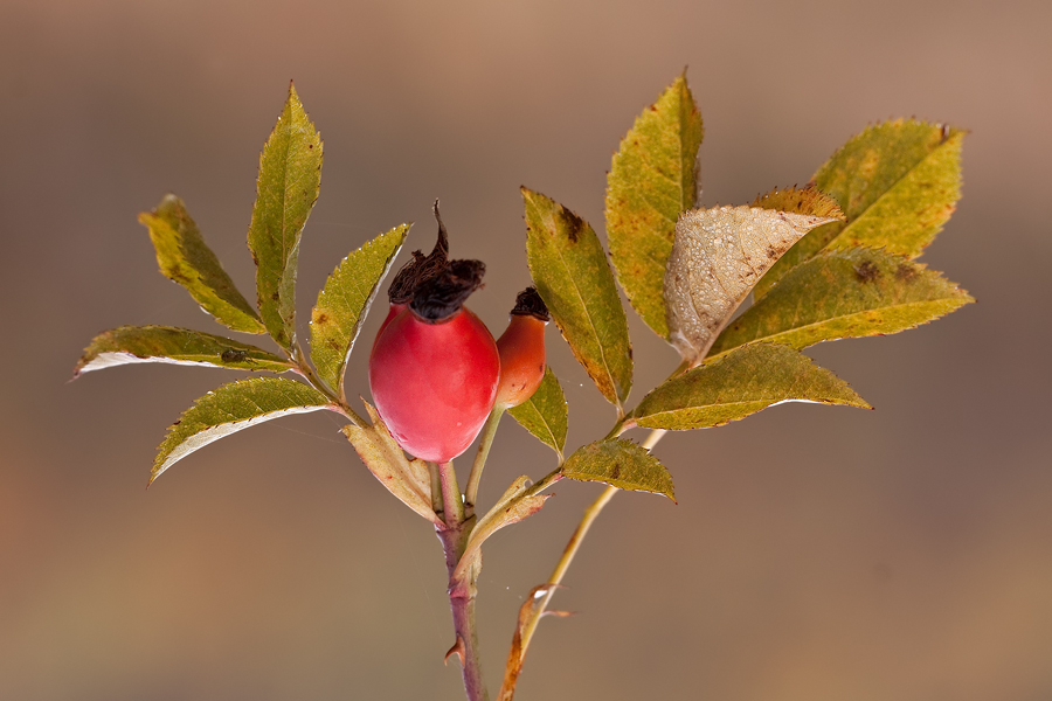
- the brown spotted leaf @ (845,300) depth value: 0.107 m
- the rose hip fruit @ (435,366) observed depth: 0.098 m
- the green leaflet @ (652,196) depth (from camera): 0.114 m
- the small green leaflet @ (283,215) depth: 0.106 m
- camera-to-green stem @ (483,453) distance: 0.108 m
